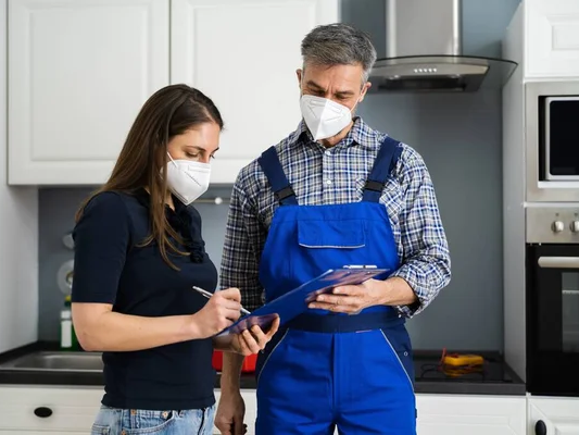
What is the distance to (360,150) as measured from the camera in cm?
172

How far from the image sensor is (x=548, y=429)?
2.39 meters

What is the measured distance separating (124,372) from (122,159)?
377 millimetres

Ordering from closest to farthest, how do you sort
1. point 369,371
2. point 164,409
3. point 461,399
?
point 164,409, point 369,371, point 461,399

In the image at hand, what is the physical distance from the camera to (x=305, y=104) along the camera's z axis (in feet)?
5.49

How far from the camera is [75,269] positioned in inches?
51.3

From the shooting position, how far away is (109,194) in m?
1.36

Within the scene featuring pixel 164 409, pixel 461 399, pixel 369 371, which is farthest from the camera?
pixel 461 399

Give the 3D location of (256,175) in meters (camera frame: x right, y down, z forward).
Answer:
(-0.07, -0.09, 1.76)

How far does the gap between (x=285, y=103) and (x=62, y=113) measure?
30.3 inches

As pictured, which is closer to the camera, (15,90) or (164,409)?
(164,409)

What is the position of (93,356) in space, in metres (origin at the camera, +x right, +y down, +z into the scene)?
(-0.72, 0.51, 2.93)

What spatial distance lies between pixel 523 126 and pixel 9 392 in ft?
5.96

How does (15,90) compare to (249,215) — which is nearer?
(249,215)

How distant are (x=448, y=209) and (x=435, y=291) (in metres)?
1.34

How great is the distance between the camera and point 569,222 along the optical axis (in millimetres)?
2418

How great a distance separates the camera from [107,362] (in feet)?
4.55

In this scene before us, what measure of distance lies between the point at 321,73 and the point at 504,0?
4.90 feet

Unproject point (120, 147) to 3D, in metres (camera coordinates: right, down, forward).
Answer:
(-0.58, -0.24, 2.73)

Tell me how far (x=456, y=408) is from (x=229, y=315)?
1.28 metres

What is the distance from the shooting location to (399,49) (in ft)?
8.62

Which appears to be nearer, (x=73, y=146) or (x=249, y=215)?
(x=249, y=215)

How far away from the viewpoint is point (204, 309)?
4.41ft
